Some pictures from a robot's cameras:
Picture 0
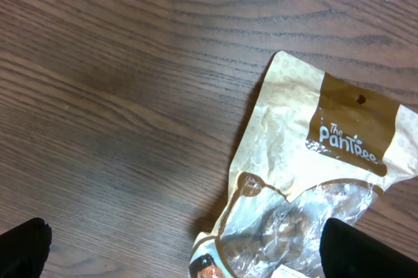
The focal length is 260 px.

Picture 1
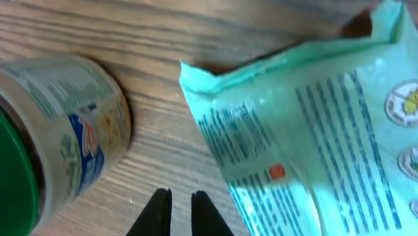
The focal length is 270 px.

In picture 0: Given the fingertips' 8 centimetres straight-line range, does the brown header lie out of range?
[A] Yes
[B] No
A
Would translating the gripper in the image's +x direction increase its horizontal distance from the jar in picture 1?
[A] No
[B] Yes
B
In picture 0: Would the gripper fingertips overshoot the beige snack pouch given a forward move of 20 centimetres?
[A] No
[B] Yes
B
